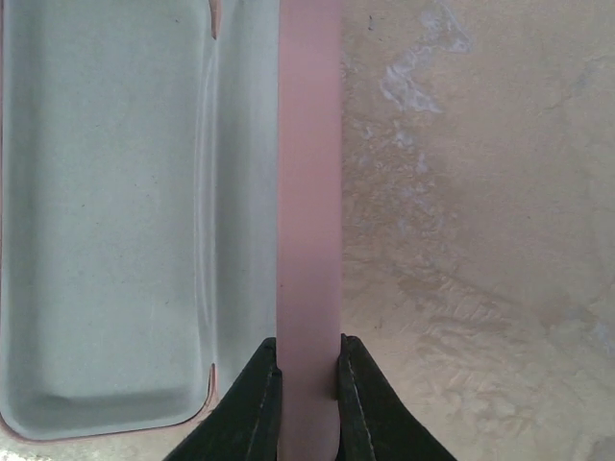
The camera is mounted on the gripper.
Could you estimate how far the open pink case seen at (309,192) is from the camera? 7.8 centimetres
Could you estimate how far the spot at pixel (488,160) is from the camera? 18.1 centimetres
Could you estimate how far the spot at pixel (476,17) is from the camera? 18.5 centimetres
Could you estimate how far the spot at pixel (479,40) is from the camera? 18.4 centimetres
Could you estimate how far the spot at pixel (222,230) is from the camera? 15.2 centimetres
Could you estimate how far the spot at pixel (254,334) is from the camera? 15.0 centimetres
